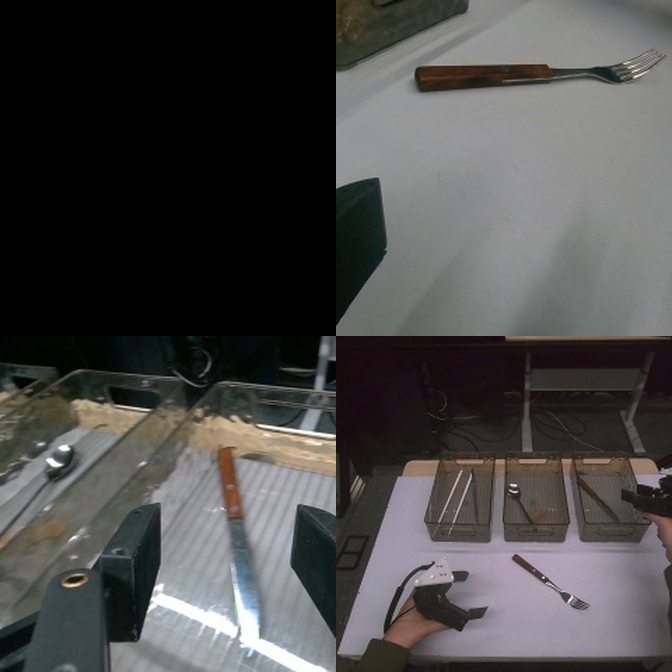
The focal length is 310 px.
Is the point at [324, 457] located more distant from the camera compared to the point at [245, 555]? Yes or no? -> yes
what is distance of the wooden-handled knife seen at [227, 486] to the camera
A rough figure will do. Say it as you would aloud. -> twenty-eight centimetres
How far off is the point at [263, 596] from whoever took this picture? A rough figure will do. Say it as you would aloud. -> twenty-one centimetres
Which of the two, the point at [28, 486] or the point at [121, 452], is further from the camera? -> the point at [28, 486]
Determine the distance from the wooden-handled knife seen at [227, 486] to the point at [324, 457]. A rough figure will do. Say it as you would aloud. -> ten centimetres
Let me know the depth of the point at [113, 499]. A rough figure will do. Say it as you would aloud. -> twenty centimetres
